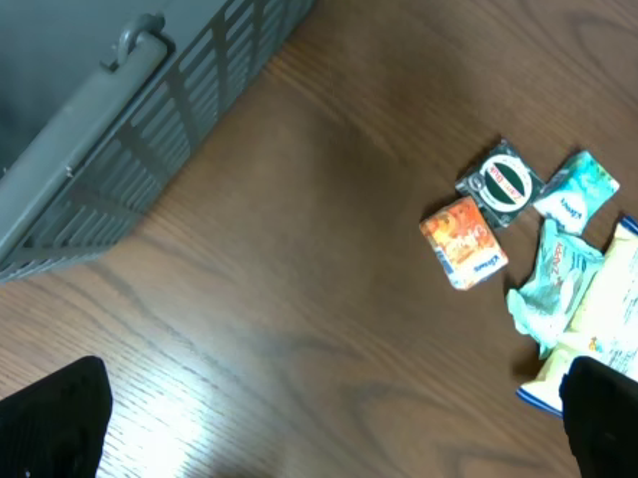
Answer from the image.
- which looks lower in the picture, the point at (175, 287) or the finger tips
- The finger tips.
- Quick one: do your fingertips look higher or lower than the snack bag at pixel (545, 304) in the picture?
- Lower.
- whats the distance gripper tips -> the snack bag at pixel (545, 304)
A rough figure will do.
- Approximately 40 cm.
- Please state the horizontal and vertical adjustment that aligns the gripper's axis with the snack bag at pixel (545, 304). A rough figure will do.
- Right 20 cm, then down 19 cm.
